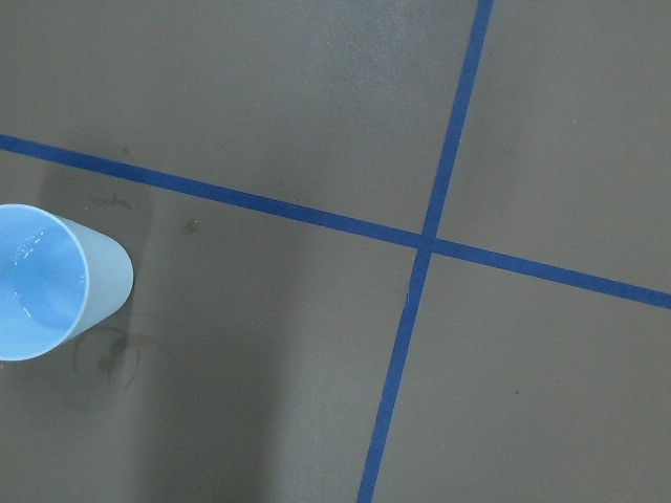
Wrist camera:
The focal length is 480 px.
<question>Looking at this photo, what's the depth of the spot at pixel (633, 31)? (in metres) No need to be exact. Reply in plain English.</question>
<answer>From where the picture was taken, the spot at pixel (633, 31) is about 0.32 metres away.</answer>
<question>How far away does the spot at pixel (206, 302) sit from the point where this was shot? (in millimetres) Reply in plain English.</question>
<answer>From where the picture was taken, the spot at pixel (206, 302) is about 319 millimetres away.</answer>
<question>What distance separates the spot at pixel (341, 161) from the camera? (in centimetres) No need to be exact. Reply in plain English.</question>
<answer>Seen from the camera, the spot at pixel (341, 161) lies at a depth of 32 centimetres.</answer>
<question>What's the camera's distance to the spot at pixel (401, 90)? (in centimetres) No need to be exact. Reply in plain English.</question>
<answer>The distance from the camera to the spot at pixel (401, 90) is 32 centimetres.</answer>
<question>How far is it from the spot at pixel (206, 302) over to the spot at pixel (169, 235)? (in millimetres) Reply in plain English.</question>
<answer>As the crow flies, the spot at pixel (206, 302) to the spot at pixel (169, 235) is 50 millimetres.</answer>
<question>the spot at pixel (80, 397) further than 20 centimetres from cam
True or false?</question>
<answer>true</answer>
